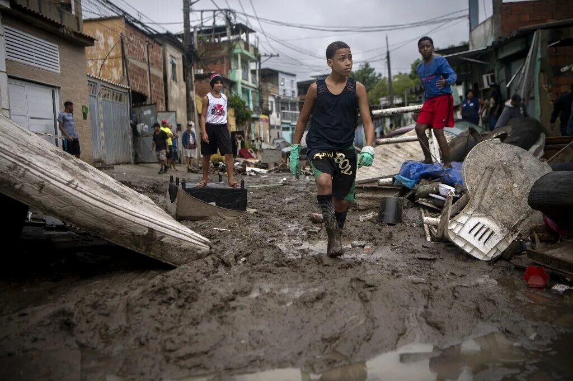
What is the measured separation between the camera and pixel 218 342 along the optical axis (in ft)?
6.60

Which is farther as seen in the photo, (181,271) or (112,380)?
(181,271)

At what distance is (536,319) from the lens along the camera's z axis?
2.25 metres

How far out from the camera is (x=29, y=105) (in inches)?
401

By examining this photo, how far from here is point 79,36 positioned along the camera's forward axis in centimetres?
1172

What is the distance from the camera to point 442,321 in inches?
87.9

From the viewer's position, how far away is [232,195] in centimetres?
499

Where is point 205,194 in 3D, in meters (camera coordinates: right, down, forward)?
(-0.90, 0.04, 4.80)

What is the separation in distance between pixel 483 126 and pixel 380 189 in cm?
965

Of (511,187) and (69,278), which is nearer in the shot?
(69,278)

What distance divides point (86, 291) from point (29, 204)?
2.01 ft

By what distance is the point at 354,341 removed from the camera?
203 cm

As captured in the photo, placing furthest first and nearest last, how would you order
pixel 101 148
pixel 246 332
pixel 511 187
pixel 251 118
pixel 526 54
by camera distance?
pixel 251 118 → pixel 101 148 → pixel 526 54 → pixel 511 187 → pixel 246 332

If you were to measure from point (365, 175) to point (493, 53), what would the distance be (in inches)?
402

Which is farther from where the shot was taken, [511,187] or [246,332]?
[511,187]

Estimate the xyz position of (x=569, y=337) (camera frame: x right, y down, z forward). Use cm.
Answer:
(135, 70, 205)

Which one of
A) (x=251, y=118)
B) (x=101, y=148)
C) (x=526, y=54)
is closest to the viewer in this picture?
(x=526, y=54)

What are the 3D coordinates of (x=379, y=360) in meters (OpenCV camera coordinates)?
(0.41, 0.75, 1.90)

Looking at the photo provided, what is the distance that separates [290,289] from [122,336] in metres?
1.00

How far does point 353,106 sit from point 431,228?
4.88ft

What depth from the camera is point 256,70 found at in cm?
4578

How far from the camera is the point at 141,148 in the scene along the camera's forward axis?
55.7 feet

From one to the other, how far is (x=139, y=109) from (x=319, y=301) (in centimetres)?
1625
